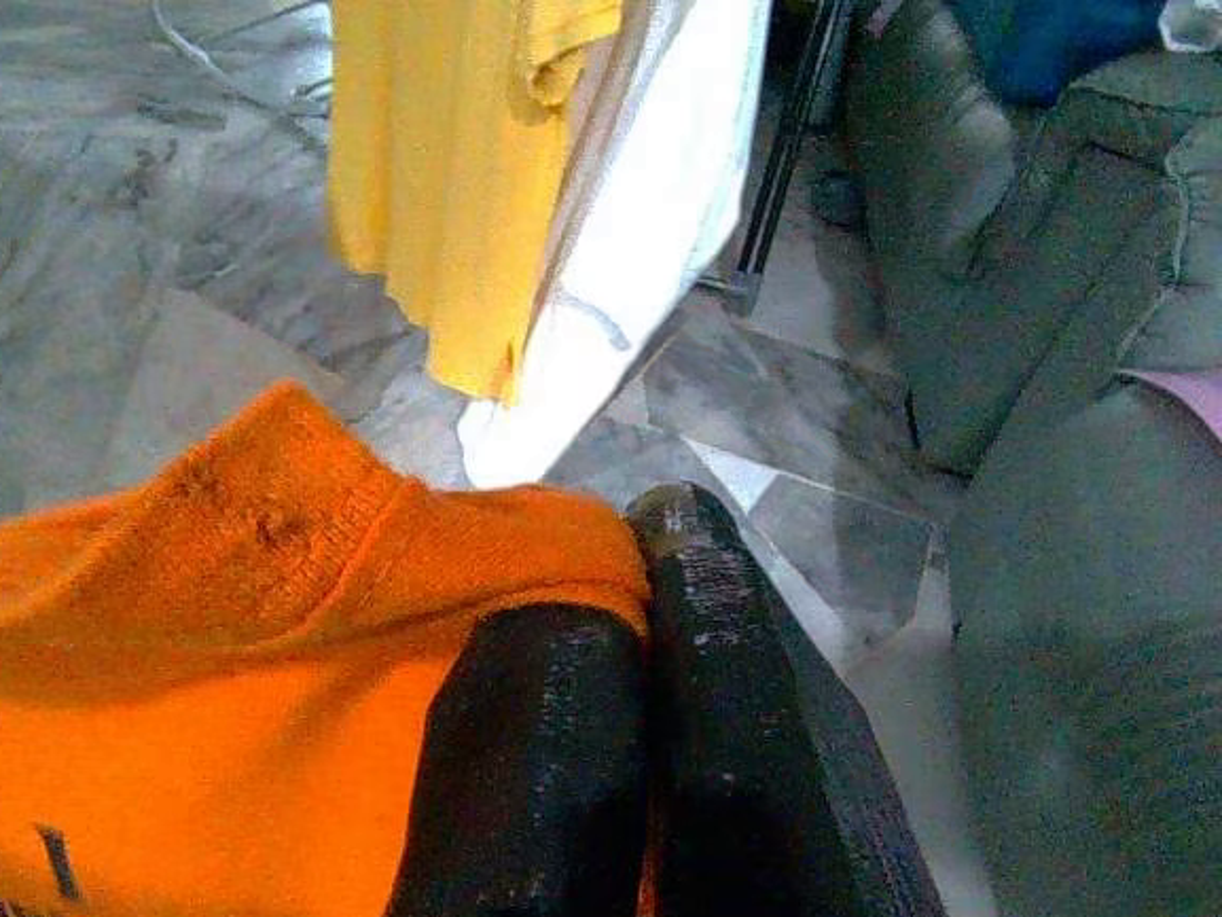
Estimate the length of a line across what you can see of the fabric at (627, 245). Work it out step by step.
Real span ≈ 14.7 cm
Endpoints: (560, 218), (697, 273)
Span in the image = √((697 − 560)² + (273 − 218)²) = 148 px
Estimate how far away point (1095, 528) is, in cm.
67.5
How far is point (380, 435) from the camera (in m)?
1.096
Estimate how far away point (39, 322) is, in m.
1.146
